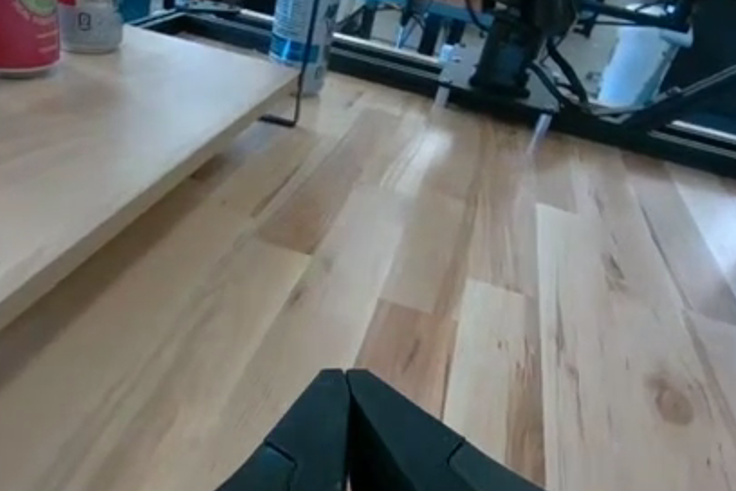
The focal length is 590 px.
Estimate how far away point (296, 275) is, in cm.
32.3
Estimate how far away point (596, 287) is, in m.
0.366
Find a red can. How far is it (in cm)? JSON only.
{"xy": [20, 31], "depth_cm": 33.9}
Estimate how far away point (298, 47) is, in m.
0.499
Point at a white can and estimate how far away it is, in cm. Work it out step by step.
Location: (287, 55)
Edge pixels: (274, 23), (332, 31)
Span in pixels = sqrt((332 - 274)**2 + (31 - 23)**2) = 59 px
Actual span ~ 5.2 cm
Depth = focal length * actual span / span in pixels = 590 * 5.2 / 59 = 52.0 cm
